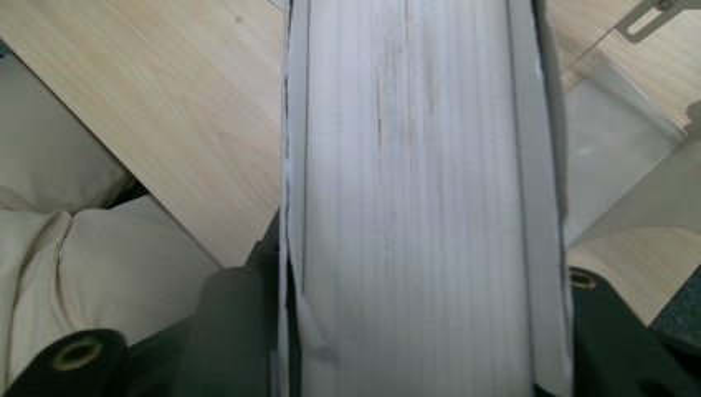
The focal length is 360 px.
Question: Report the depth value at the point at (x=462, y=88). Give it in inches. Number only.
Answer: 2.8

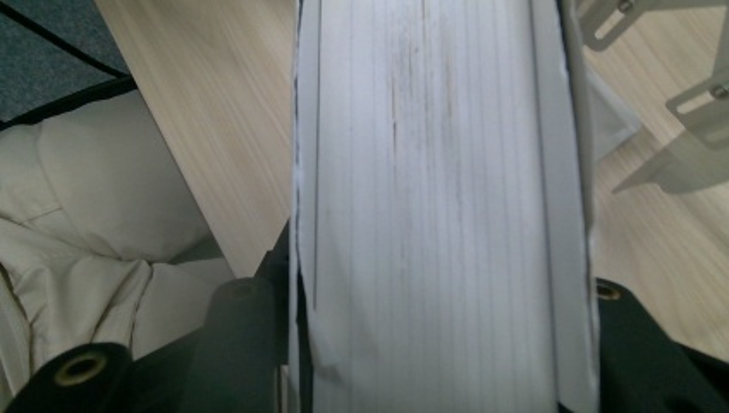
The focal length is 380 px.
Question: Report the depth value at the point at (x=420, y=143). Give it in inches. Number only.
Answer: 2.8

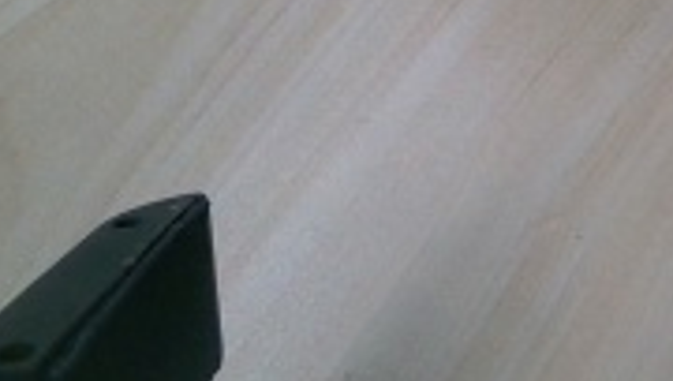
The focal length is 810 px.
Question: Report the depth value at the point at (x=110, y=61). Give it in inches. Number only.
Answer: 7.1

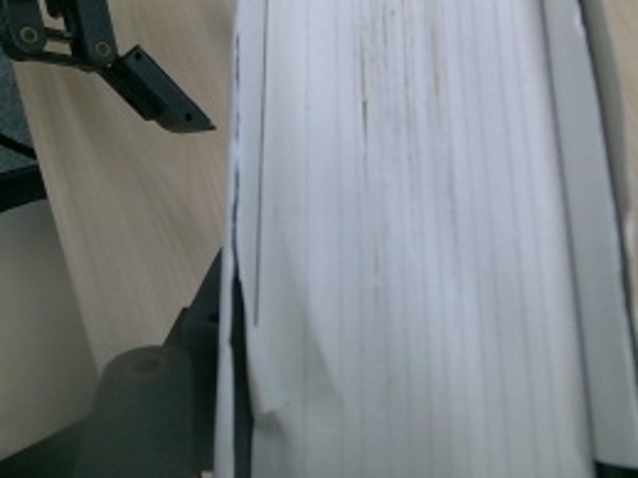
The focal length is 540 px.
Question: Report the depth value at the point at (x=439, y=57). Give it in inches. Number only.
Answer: 2.9

